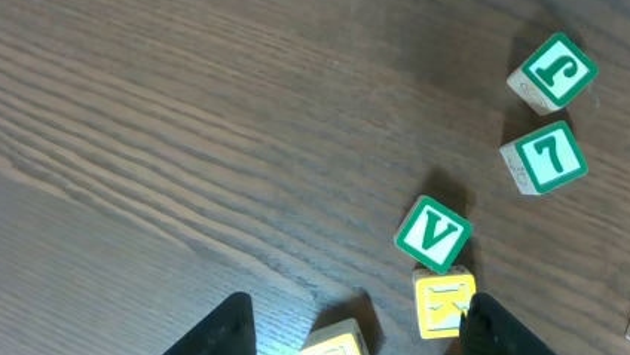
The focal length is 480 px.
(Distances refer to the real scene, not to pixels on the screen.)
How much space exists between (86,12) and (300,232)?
0.193m

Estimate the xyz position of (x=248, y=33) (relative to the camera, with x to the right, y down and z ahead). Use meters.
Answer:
(-0.040, -0.088, 0.294)

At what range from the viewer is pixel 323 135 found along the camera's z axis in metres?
0.286

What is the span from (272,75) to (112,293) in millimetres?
162

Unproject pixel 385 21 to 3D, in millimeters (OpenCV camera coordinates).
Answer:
(42, -94, 282)

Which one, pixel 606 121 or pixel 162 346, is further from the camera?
pixel 162 346

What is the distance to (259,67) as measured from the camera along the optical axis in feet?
0.960

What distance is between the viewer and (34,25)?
12.36 inches

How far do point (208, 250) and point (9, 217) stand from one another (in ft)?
0.417

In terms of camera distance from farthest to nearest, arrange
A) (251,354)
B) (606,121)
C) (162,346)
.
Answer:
(162,346)
(606,121)
(251,354)

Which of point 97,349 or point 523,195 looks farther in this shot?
point 97,349

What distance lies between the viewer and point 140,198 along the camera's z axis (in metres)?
0.300

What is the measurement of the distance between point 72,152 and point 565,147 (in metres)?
0.286

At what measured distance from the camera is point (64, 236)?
30.6cm

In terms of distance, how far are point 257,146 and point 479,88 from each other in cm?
13.5

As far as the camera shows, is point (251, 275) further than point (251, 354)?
Yes

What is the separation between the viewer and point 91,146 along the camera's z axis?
1.003 ft

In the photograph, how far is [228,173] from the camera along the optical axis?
29.3 cm

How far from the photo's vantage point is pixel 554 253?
0.265 metres

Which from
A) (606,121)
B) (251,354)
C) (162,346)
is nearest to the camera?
(251,354)

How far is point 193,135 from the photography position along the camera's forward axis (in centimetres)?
29.7

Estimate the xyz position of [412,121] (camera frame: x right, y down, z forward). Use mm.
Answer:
(57, -33, 279)

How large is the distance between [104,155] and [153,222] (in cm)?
5.2
